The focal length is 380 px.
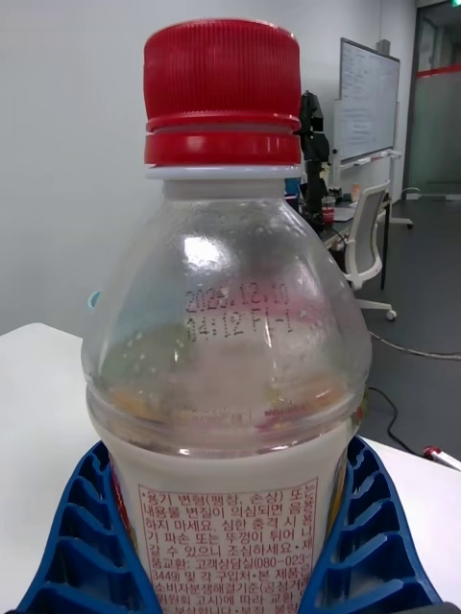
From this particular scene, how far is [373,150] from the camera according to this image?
3756 millimetres

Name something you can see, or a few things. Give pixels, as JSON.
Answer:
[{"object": "bottle", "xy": [226, 385]}]

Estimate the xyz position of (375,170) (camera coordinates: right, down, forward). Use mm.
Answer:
(1645, -1551, 4152)

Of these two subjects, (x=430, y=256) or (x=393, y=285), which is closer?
(x=393, y=285)

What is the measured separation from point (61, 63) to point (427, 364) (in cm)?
223.6

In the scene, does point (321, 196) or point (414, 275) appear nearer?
point (321, 196)

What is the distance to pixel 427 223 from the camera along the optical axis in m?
4.703

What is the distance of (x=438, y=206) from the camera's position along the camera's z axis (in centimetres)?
548.9

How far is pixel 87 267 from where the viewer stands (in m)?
1.734

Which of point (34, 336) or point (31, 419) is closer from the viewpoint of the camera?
point (31, 419)

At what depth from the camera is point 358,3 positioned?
3.612 metres

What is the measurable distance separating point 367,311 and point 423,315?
1.180 ft

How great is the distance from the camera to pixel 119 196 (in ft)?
5.917

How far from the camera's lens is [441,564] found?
367mm

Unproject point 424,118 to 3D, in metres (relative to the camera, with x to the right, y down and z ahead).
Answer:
(2.964, -2.880, 5.594)

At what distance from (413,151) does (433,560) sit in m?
6.704

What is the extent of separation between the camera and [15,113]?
4.504 feet

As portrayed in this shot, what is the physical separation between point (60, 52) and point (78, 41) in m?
0.108
